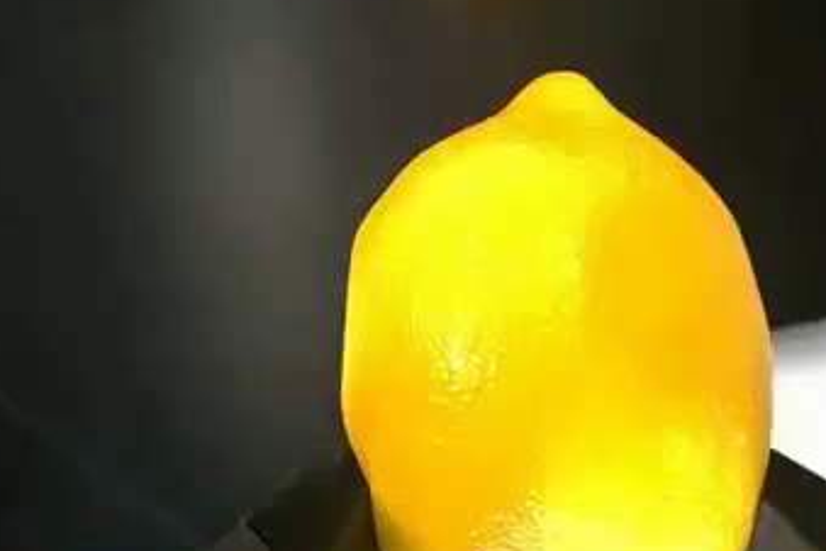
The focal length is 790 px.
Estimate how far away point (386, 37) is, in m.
0.27
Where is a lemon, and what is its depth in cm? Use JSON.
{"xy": [556, 337], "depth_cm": 7.2}
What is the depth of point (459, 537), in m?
0.07
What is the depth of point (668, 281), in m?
0.07
